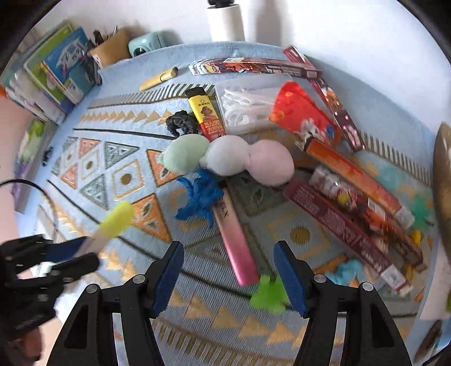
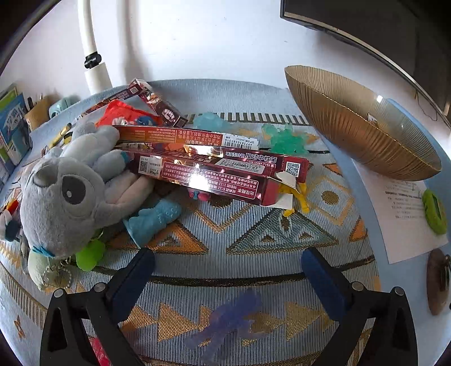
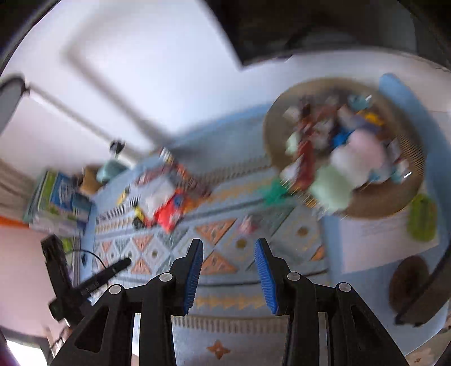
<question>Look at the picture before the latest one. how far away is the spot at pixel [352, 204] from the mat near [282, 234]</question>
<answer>Roughly 8.0cm</answer>
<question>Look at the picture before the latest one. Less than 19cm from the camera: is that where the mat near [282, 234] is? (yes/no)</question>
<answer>Yes</answer>
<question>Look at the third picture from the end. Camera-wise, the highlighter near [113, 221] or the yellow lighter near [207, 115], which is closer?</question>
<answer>The highlighter</answer>
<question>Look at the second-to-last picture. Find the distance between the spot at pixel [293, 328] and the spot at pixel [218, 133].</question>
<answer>Roughly 15.9cm</answer>
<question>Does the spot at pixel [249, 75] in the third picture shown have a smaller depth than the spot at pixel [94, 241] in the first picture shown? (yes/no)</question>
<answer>No</answer>
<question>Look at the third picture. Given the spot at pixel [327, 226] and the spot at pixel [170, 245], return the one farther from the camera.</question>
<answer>The spot at pixel [170, 245]</answer>
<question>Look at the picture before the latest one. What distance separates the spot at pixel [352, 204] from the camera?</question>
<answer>Roughly 13.0cm</answer>
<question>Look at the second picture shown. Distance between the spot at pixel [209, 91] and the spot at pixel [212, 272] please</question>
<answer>Roughly 27.8cm</answer>
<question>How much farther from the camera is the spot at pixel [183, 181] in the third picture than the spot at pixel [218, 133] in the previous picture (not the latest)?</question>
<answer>20.0cm</answer>
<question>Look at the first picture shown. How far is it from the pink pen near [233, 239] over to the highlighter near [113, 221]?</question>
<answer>Roughly 11.0cm</answer>
